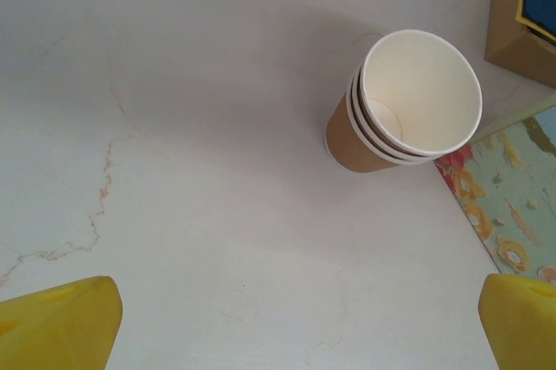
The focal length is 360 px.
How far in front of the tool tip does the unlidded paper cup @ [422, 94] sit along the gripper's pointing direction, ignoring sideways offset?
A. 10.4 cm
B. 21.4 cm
B. 21.4 cm
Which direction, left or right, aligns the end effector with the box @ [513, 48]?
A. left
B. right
B. right
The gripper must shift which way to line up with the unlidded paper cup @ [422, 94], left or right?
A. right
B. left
A. right
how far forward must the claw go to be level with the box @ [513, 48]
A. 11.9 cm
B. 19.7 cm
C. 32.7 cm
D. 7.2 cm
C. 32.7 cm
